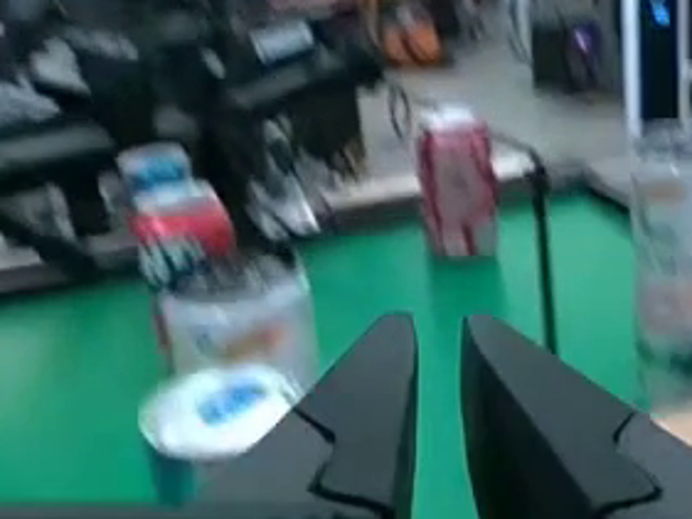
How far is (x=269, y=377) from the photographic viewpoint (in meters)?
0.277

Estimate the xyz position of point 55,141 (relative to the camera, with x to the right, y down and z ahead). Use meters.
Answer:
(-0.418, -0.172, 1.151)

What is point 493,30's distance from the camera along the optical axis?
5299mm

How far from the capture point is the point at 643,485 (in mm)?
62

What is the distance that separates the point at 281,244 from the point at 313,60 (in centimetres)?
21.9

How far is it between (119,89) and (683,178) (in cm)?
42.7

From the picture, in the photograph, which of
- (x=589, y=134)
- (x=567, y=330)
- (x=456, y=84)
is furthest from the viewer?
(x=456, y=84)

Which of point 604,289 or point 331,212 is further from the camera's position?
point 331,212

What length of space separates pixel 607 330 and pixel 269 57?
0.453 m

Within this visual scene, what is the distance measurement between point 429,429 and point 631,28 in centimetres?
211.3

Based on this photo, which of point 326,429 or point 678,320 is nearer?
point 326,429

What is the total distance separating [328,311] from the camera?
64.2 centimetres

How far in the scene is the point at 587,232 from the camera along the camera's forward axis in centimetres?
73.0

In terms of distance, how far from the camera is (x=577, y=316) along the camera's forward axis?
1.900 feet

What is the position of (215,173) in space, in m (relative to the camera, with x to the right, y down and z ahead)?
(-0.123, -0.082, 0.754)

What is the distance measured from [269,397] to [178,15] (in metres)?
0.446

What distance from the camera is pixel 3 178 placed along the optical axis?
3.661 feet

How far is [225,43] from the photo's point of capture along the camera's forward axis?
630mm

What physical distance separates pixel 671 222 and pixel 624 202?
14.71 inches

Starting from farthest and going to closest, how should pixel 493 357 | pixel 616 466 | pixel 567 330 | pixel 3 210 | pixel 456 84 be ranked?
pixel 456 84
pixel 3 210
pixel 567 330
pixel 493 357
pixel 616 466

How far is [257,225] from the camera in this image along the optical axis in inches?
31.35

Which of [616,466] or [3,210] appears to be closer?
[616,466]

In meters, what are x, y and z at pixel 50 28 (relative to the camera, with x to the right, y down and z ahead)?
(-0.215, -0.169, 0.577)
